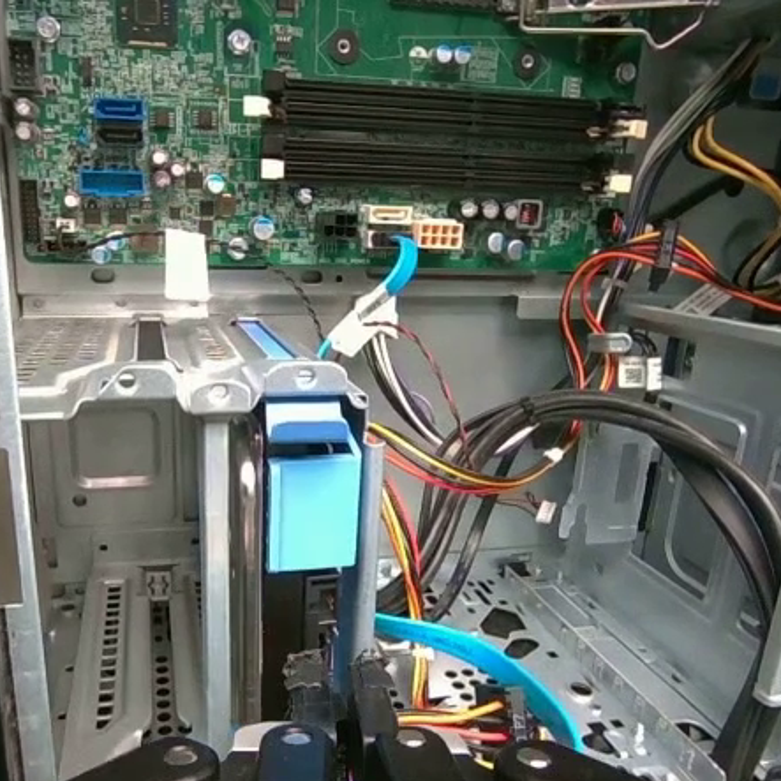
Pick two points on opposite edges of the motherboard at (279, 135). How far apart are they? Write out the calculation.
True span ≈ 23.6 cm
Edges: (11, 135), (637, 135)
Span in the image = 637 - 11 = 626 px
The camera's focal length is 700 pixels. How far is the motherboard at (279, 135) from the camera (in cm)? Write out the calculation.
Distance from the camera = focal length · true span / span in the image = 700 · 23.6 / 626 = 26.4 cm
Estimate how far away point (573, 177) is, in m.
0.28
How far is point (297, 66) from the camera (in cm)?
25.8
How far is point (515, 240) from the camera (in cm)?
29.0
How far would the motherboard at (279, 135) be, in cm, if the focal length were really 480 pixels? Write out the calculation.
Distance from the camera = focal length · true span / span in the image = 480 · 23.6 / 626 = 18.1 cm
